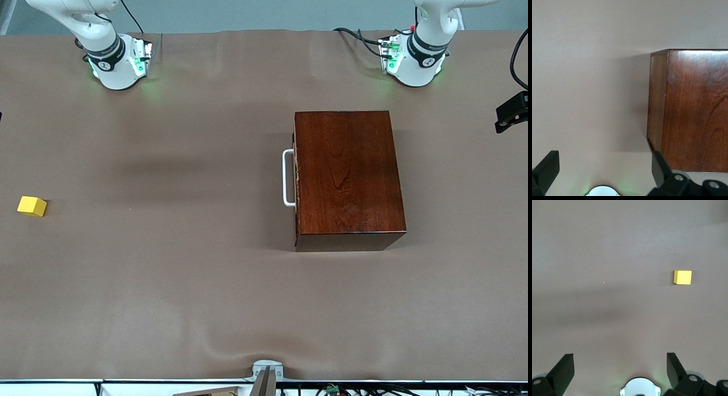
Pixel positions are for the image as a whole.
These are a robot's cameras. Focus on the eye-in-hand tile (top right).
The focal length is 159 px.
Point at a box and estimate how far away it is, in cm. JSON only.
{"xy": [699, 110], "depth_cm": 41.1}
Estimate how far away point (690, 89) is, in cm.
39.9
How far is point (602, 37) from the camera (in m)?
0.574
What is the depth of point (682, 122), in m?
0.420
